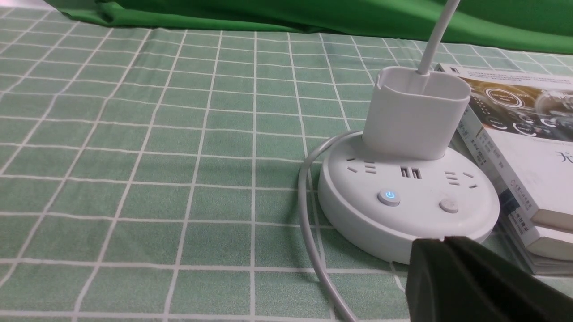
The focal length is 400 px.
From the camera, how far is the surface at [23, 85]?
[A] 62.1cm [B] 43.3cm
Answer:
B
please estimate depth for the surface at [50, 289]
[A] 46.6cm [B] 24.7cm [C] 13.1cm [D] 87.8cm
Answer:
B
How far from the camera would you say the surface at [371, 281] is?
[A] 26.9cm [B] 9.1cm [C] 15.6cm [D] 46.2cm
Answer:
A
distance from camera to the surface at [71, 97]?
[A] 70.0cm [B] 42.1cm
Answer:
B
depth from camera for the surface at [306, 206]
[A] 17.2cm [B] 32.1cm
Answer:
B
Depth to the surface at [182, 172], please.
[A] 34.2cm [B] 67.8cm [C] 17.2cm
Answer:
A
